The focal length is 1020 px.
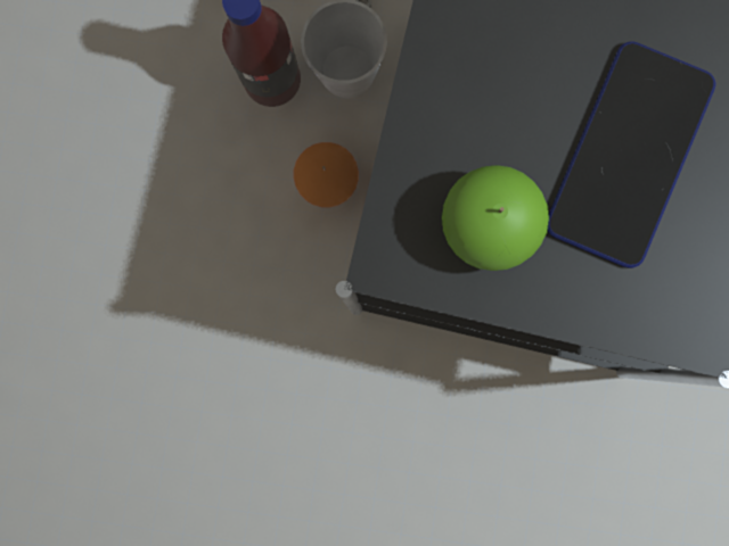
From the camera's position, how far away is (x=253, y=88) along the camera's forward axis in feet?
3.233

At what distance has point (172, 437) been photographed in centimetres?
102.7

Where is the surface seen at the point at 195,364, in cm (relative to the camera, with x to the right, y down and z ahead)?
(-17.2, 9.3, 103.2)

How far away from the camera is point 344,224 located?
104.1cm

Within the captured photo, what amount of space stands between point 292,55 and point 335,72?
10.0 centimetres

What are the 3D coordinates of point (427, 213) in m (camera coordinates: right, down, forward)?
(0.045, -0.042, 0.721)

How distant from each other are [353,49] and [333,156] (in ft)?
0.442

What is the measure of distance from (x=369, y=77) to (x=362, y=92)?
75mm

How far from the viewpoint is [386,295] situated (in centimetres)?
71.7

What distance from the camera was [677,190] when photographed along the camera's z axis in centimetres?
71.9

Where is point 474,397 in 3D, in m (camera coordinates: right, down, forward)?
(0.111, 0.126, 1.024)

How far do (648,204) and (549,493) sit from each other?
0.406 metres

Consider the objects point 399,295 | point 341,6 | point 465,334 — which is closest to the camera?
point 399,295

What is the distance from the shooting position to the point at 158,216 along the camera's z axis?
1.045 m

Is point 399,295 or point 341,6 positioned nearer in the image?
point 399,295

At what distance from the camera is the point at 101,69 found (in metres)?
1.059

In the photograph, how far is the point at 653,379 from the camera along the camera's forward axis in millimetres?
889

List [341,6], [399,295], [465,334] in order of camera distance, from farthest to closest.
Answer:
[465,334] > [341,6] > [399,295]

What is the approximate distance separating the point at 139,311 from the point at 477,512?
397 mm

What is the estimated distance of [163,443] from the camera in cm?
102.7

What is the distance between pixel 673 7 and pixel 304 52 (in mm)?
357

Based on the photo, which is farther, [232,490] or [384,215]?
[232,490]
